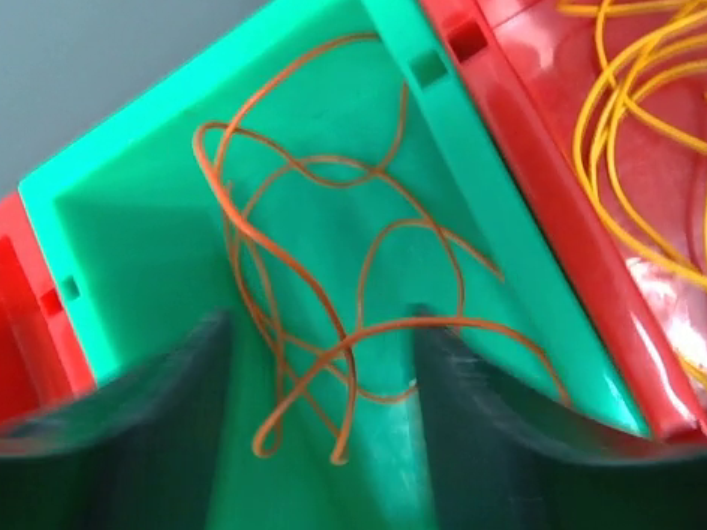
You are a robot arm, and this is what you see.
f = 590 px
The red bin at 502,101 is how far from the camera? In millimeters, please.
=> Close to 120 mm.
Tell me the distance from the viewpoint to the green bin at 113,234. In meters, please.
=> Around 0.176 m.
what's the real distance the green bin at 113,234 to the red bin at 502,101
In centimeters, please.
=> Around 12.0 cm.
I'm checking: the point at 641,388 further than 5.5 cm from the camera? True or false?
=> True.
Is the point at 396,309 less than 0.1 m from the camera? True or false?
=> False.
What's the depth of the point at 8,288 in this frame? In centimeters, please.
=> The depth is 21.7 cm.
